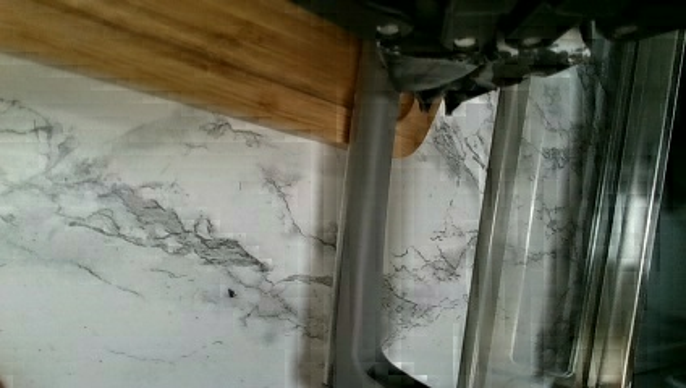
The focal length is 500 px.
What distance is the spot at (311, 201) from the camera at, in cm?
~22.0 cm.
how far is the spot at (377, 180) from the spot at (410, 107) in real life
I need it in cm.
~4.6 cm.
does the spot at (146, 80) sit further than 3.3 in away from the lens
Yes.
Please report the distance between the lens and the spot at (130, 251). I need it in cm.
~18.1 cm.
